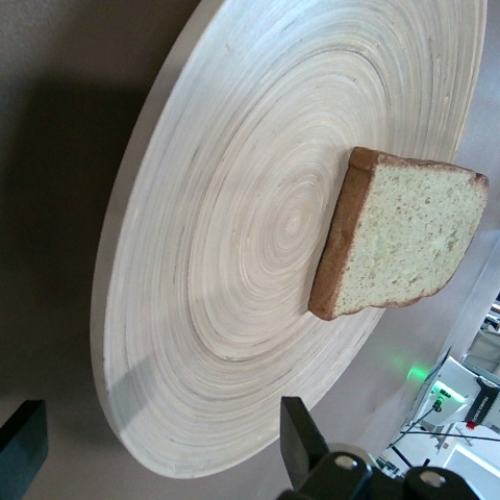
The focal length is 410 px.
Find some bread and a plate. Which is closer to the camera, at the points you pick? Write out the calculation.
Bread: at (402, 244), depth ~ 28.1 cm
Plate: at (219, 259), depth ~ 19.9 cm
Compare the depths: 19.9 < 28.1
Closer to the camera: plate
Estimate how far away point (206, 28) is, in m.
0.106
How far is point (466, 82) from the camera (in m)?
0.263
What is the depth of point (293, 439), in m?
0.128
